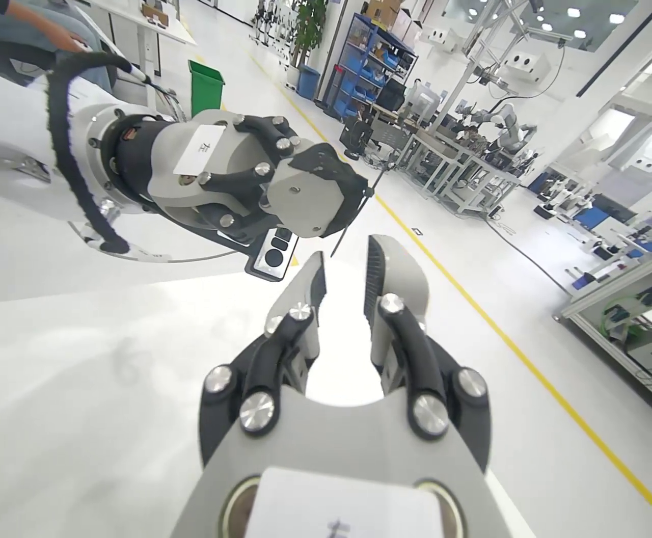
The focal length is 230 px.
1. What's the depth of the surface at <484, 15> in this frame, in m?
3.015 m
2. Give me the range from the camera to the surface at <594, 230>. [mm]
5295 mm
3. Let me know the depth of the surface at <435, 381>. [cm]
6.2 cm
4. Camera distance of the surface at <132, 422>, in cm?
24.9 cm
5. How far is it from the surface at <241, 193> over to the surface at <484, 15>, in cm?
466.3 cm
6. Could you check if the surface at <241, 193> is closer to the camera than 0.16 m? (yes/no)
Yes
